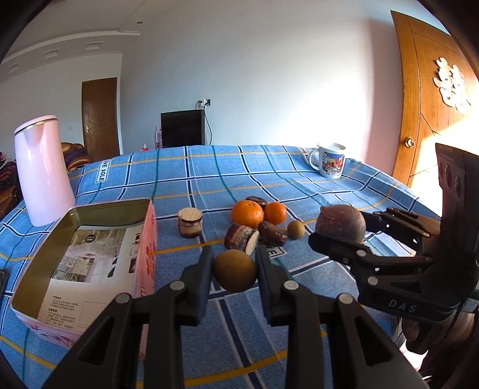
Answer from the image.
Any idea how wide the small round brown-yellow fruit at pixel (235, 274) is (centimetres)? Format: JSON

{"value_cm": 2.8}

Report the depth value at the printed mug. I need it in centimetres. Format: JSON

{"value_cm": 47.4}

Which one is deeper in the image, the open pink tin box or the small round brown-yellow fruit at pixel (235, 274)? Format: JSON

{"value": "open pink tin box"}

